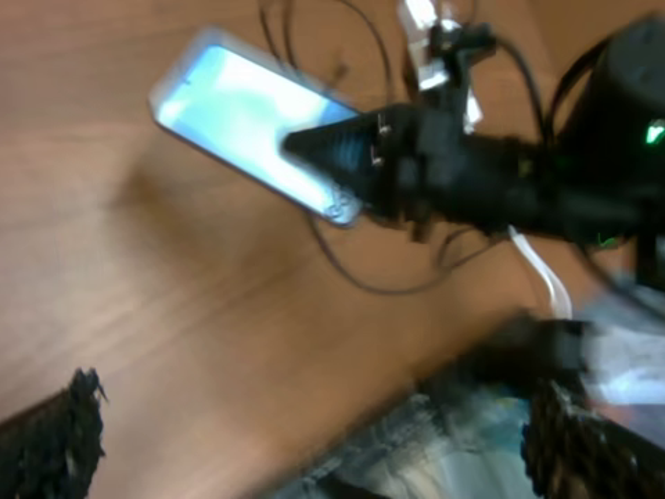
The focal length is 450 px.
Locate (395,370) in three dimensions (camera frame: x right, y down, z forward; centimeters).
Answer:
(7.4, 14.4, 53.5)

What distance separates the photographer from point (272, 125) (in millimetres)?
291

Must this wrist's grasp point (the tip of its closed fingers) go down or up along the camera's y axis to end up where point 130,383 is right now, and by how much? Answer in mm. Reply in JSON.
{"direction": "down", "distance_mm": 78}

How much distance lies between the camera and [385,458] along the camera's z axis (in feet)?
1.549

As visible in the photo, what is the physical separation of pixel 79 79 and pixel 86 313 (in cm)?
20.9

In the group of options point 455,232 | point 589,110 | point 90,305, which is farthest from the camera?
point 455,232

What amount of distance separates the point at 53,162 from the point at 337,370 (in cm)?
33.6

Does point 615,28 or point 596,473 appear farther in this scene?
point 615,28

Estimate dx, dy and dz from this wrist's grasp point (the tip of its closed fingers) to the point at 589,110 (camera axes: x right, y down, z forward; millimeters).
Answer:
(123, -99, 116)

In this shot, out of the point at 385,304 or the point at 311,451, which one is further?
the point at 385,304

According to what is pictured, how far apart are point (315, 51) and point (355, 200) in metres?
0.360

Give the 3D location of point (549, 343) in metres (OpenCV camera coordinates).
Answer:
(0.217, 0.094, 0.456)

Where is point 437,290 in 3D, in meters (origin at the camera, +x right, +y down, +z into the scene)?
(0.138, 0.054, 0.601)

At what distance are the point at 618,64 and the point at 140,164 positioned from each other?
370mm

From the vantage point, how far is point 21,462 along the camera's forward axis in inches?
2.68

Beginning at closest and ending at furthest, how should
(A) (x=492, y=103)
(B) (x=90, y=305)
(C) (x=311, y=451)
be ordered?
(B) (x=90, y=305)
(C) (x=311, y=451)
(A) (x=492, y=103)

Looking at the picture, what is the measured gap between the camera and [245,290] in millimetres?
446

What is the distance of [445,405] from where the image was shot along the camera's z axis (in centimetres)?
52.2

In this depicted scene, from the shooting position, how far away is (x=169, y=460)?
0.375 metres

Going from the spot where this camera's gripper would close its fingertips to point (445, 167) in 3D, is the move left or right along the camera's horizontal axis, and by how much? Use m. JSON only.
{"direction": "right", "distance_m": 0.063}

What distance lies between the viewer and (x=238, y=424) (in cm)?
41.5

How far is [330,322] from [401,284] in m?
0.119

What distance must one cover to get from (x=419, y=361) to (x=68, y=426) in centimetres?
51.3

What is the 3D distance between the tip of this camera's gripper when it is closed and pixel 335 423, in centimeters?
40.8

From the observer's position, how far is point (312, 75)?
1.805ft

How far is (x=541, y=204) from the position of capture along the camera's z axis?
0.823 feet
